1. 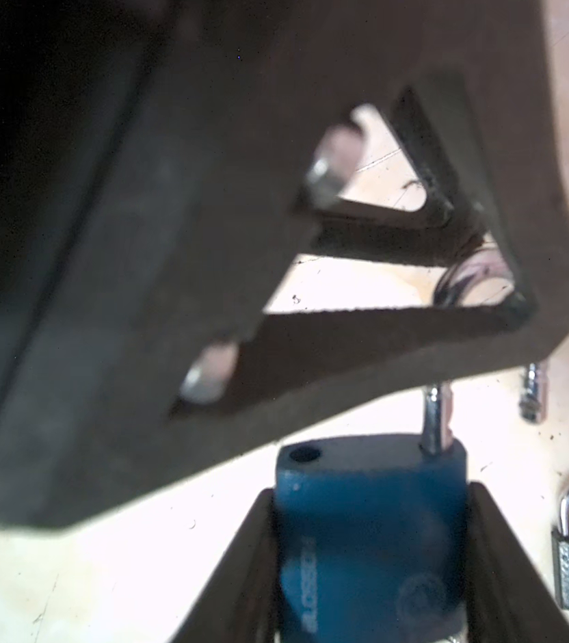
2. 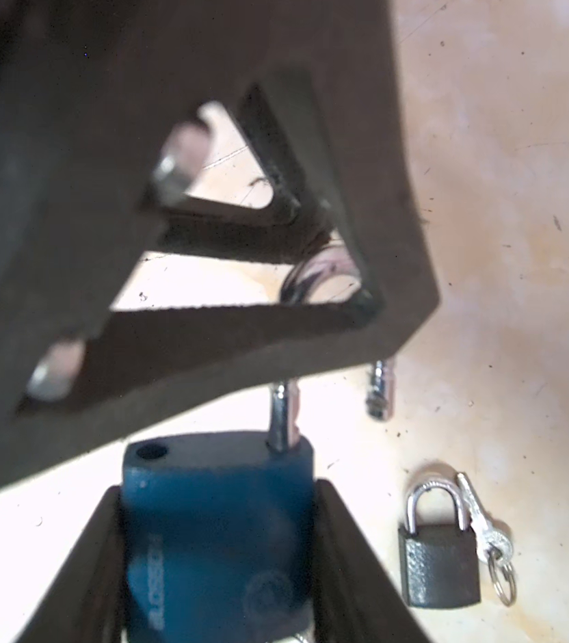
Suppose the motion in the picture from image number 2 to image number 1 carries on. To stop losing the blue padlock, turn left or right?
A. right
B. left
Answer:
A
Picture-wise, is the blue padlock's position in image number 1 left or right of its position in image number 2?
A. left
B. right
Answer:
B
